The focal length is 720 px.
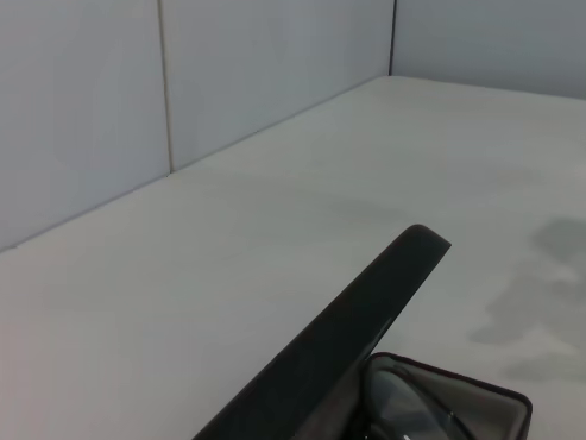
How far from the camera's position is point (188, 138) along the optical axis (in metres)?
0.527

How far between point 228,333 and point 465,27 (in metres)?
0.547

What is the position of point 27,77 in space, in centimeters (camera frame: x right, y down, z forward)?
(-14.1, -7.6, 39.0)

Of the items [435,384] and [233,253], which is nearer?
[435,384]

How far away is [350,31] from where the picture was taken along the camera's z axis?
71.5 centimetres

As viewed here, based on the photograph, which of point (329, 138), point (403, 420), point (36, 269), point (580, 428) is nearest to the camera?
point (403, 420)

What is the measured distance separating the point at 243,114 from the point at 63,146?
0.618 feet

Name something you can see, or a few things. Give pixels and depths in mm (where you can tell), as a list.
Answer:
- lenses (414,418): 241 mm
- raised lid (307,382)

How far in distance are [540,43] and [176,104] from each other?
42.2 centimetres

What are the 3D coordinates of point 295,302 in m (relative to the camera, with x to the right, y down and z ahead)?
(0.001, 0.042, 0.364)

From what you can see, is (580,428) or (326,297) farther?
(326,297)

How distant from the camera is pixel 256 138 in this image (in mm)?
595

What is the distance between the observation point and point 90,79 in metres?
0.429

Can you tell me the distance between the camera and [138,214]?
0.455 metres

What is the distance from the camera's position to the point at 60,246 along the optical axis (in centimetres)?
41.4

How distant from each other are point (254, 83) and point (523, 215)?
0.240 meters

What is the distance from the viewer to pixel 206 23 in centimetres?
51.3

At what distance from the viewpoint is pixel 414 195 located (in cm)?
49.3
